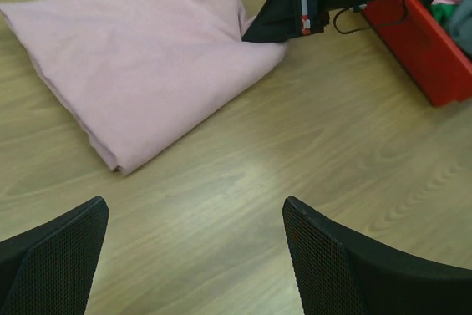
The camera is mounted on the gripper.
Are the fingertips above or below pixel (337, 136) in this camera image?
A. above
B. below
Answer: B
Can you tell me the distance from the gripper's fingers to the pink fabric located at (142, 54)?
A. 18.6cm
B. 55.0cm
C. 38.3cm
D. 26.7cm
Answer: D
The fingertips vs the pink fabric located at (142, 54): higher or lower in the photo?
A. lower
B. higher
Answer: A
